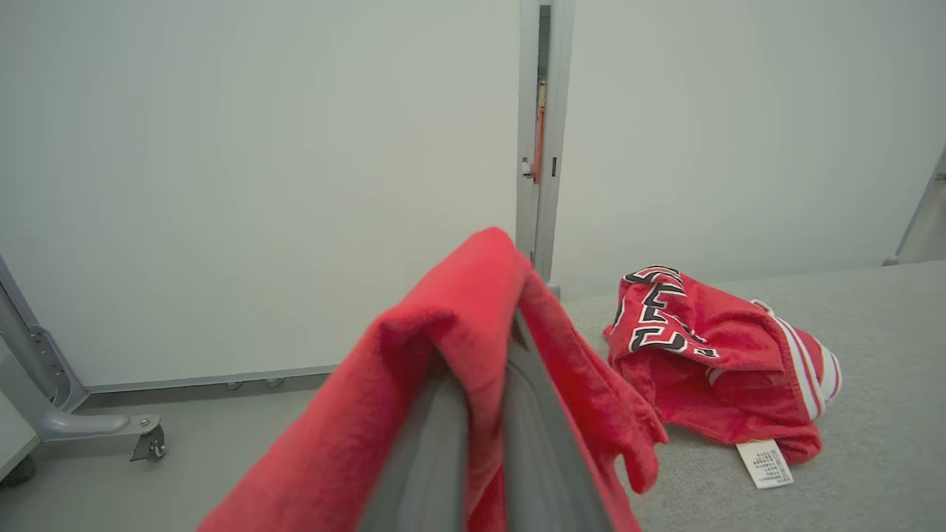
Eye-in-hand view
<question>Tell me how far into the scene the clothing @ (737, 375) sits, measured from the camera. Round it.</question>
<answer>about 26 centimetres</answer>
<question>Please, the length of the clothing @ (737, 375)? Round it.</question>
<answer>about 16 centimetres</answer>
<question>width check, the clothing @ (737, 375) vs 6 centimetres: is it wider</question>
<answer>yep</answer>
